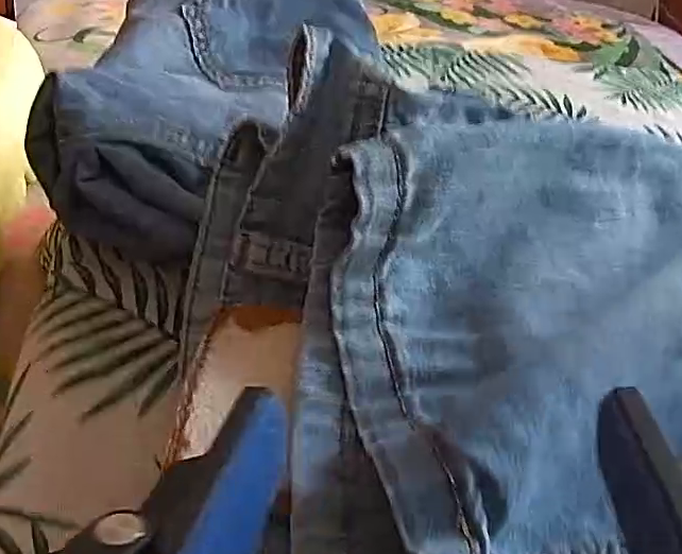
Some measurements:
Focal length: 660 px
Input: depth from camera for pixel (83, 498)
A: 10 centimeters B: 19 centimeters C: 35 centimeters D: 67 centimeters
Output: B
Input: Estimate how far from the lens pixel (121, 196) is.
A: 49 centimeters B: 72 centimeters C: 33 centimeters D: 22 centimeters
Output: D
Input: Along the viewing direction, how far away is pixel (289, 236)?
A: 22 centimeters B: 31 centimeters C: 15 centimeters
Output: A
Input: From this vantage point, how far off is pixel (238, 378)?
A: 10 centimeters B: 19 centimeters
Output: B
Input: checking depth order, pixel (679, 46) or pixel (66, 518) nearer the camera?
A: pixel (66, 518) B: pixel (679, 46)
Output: A
